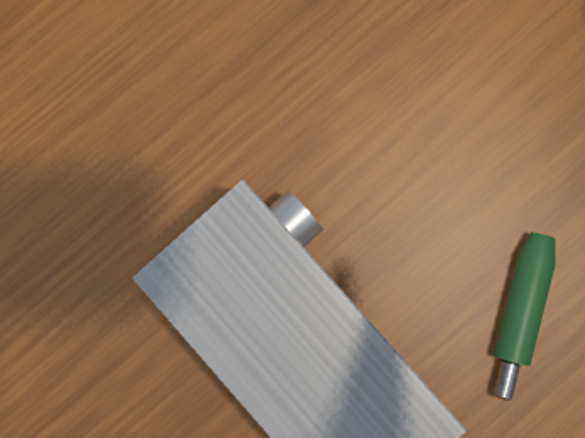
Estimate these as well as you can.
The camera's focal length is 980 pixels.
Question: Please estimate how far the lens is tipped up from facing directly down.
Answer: 2 deg

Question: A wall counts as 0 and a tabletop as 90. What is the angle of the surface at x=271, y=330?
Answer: 90 deg

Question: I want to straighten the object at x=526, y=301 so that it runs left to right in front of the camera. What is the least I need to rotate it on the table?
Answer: 74 deg

